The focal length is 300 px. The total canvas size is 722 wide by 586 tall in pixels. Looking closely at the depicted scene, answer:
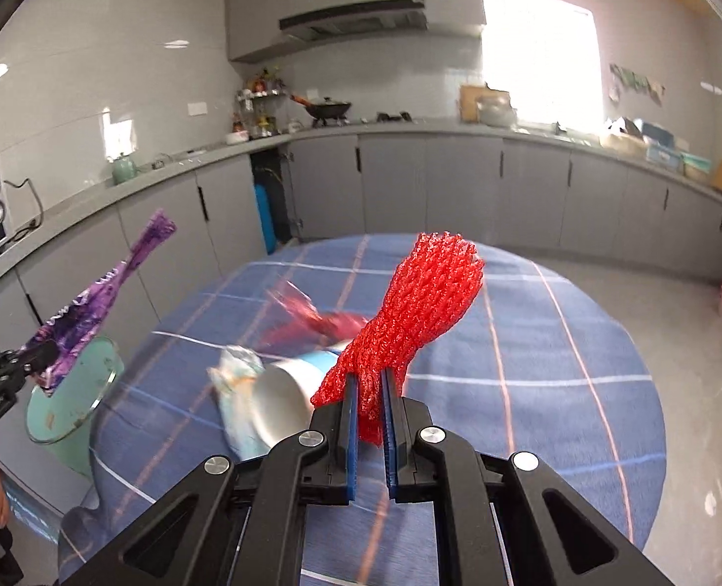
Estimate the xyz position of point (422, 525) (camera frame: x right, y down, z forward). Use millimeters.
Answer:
(38, 146, 148)

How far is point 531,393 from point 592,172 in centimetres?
181.0

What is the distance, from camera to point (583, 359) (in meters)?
0.24

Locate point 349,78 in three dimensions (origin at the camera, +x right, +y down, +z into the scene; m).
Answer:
(-0.092, -1.600, 1.863)

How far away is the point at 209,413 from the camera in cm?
23.6

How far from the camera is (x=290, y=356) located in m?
0.30

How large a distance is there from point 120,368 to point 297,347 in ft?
0.89

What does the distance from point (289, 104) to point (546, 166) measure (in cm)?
191.7

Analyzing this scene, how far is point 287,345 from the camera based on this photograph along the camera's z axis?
312 mm

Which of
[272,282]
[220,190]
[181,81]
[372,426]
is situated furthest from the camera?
[181,81]

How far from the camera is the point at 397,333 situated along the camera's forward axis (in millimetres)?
135

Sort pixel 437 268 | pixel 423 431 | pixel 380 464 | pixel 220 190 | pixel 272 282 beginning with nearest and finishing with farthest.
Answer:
pixel 423 431 < pixel 437 268 < pixel 380 464 < pixel 272 282 < pixel 220 190

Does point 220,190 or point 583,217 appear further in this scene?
point 583,217

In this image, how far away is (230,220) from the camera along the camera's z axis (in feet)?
4.25

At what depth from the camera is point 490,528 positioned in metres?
0.04

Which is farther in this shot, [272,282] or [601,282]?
[601,282]

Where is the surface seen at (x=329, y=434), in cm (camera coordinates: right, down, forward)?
(-0.9, 4.0, 8.0)

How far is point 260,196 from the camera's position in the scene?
5.536 feet

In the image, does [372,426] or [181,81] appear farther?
[181,81]

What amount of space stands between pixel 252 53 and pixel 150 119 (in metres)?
0.96

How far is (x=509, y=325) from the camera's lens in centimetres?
31.0

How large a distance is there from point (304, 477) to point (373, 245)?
455mm

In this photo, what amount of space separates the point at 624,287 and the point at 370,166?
178.4 centimetres
